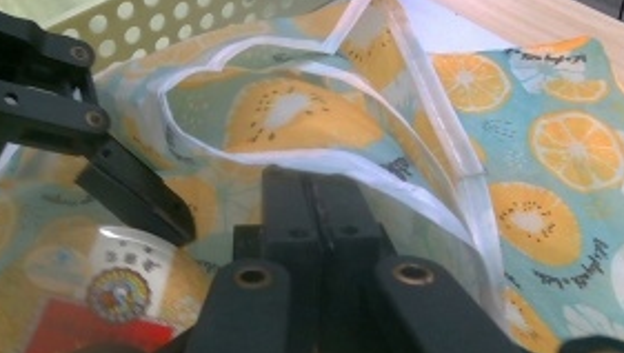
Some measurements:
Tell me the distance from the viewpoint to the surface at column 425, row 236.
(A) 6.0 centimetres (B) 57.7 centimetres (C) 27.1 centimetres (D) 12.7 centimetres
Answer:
D
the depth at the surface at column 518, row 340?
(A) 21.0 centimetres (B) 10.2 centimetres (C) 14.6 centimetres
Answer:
A
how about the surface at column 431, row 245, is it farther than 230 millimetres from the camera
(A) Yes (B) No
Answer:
B
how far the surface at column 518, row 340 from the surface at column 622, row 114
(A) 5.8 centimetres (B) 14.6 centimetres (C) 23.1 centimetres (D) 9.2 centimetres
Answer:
B
